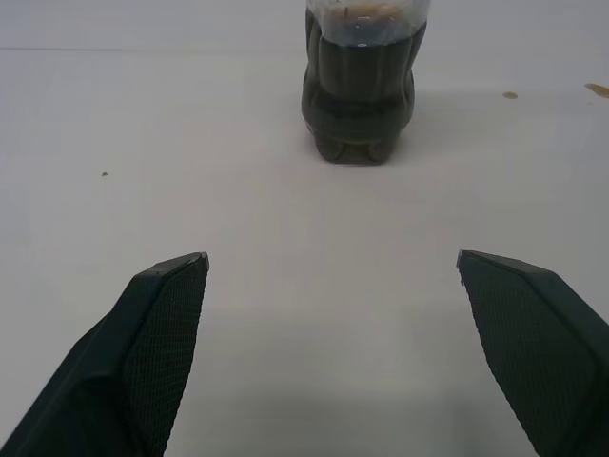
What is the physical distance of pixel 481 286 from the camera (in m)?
0.09

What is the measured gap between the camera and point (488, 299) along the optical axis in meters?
0.09

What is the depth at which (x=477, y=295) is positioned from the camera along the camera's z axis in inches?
3.71

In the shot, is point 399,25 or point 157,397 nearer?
point 157,397

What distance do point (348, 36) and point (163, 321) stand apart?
14.5cm

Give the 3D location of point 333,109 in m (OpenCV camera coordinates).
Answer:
(0.014, -0.061, 0.194)

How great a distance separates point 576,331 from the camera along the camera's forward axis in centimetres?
6.3

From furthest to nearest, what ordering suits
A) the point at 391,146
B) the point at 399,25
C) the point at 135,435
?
the point at 391,146
the point at 399,25
the point at 135,435

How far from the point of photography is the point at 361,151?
0.22 meters

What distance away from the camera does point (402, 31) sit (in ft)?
0.54

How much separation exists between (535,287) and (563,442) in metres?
0.03

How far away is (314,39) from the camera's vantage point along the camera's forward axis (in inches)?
7.15

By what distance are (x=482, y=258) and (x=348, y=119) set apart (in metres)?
0.12

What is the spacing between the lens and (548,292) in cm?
7.1

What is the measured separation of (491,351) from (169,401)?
71mm

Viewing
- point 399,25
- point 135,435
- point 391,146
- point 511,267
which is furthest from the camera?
point 391,146

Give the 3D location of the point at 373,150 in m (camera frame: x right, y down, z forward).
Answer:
(0.038, -0.043, 0.212)

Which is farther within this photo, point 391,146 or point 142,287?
point 391,146

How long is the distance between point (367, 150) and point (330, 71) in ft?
0.17

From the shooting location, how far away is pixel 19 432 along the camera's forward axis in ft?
0.17

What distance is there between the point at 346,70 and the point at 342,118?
0.03m

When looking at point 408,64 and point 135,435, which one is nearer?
point 135,435

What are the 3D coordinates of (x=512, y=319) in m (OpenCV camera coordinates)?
(0.043, 0.019, 0.079)
